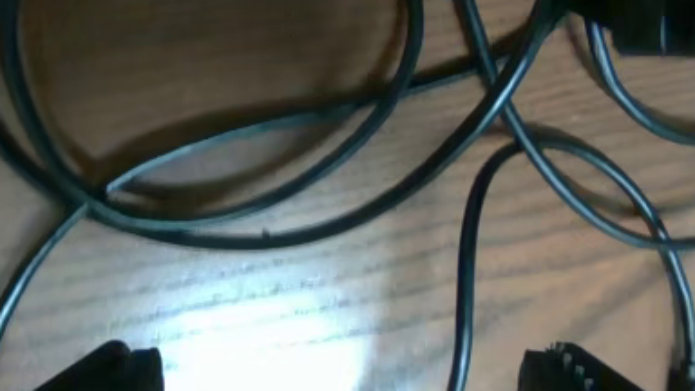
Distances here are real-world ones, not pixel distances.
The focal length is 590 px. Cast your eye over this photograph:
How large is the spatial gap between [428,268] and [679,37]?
4.57 inches

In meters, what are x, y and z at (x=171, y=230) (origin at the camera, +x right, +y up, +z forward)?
(-0.049, -0.010, 0.165)

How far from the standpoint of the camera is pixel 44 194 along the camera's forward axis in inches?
6.21

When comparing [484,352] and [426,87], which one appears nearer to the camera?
[426,87]

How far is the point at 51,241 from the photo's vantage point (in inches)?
6.16

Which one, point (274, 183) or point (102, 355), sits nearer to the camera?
point (102, 355)

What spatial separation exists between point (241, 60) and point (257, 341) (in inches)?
3.29

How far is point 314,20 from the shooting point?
16.9cm

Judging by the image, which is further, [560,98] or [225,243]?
[560,98]

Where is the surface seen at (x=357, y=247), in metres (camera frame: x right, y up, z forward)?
(0.003, -0.016, 0.183)

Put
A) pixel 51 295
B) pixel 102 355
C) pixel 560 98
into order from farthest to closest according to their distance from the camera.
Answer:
pixel 560 98 → pixel 51 295 → pixel 102 355

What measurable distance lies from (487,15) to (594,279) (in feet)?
0.33

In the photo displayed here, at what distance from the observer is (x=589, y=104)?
19.7 cm

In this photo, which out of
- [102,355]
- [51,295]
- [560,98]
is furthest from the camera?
[560,98]

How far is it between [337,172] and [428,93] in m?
0.04

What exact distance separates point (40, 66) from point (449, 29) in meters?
0.12

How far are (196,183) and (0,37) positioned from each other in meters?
0.06

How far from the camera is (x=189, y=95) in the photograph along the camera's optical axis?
163 mm

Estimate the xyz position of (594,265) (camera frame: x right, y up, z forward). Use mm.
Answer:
(86, -24, 207)

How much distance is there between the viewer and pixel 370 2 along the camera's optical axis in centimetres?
17.2

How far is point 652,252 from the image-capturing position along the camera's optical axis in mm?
213

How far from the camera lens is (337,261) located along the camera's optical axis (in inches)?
7.17

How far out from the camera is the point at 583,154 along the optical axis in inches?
7.72
